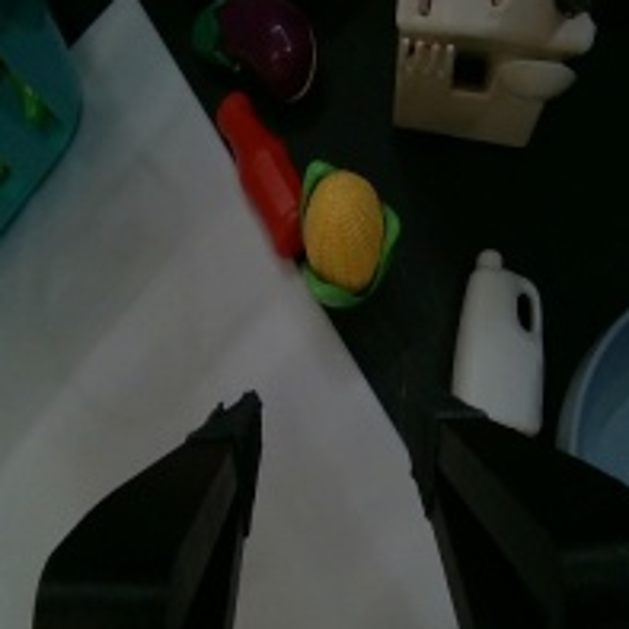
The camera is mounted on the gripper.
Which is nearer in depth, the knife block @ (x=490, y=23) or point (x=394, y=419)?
The knife block @ (x=490, y=23)
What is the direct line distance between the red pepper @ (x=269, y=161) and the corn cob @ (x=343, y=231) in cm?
6.3 centimeters
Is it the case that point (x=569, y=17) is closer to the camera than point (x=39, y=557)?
Yes
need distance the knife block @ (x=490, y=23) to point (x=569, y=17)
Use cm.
2.5 centimeters
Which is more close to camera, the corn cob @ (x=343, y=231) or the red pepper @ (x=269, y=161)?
The corn cob
